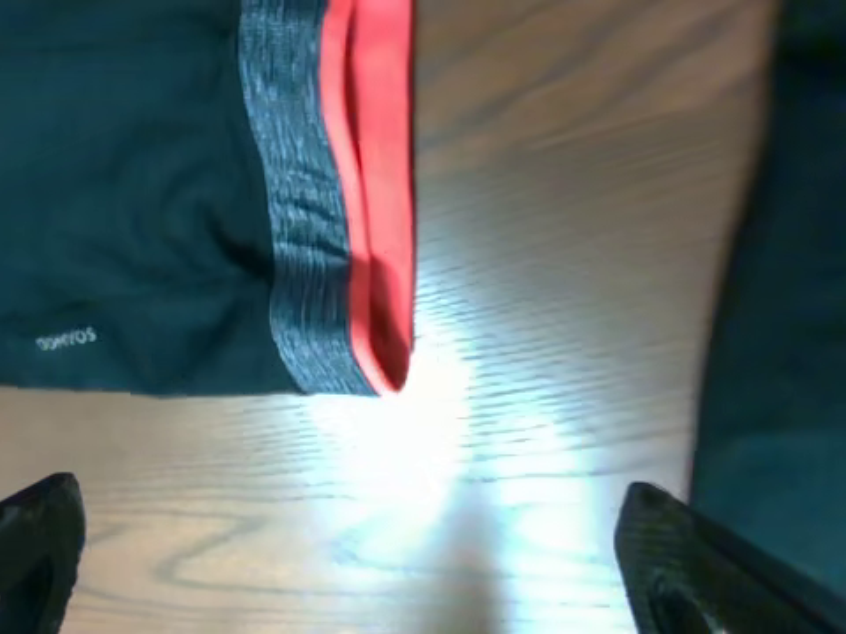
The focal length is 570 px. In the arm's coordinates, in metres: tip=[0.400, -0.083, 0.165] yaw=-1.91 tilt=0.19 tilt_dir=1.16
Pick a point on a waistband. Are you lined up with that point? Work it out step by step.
Waistband: pixel (341, 194)
Spot straight below the gripper: (427, 239)
Error right in the image ≈ -0.038 m
Error up in the image ≈ 0.018 m
Image right, in the arm's axes = (cos(yaw), sin(yaw)) = (cos(-1.91), sin(-1.91)) = (-0.333, -0.943)
Image up, in the arm's axes = (-sin(yaw), cos(yaw)) = (0.943, -0.333)
Move = error right × image right + error up × image up = -0.038 × (-0.333, -0.943) + 0.018 × (0.943, -0.333) = (0.030, 0.030) m
Target = tip + move = (0.400, -0.083) + (0.030, 0.030) = (0.430, -0.053) m
Length of the move = √(0.030² + 0.030²) = 0.042 m
Lined up (within 0.02 m)? 0.042 ≥ 0.02, so no
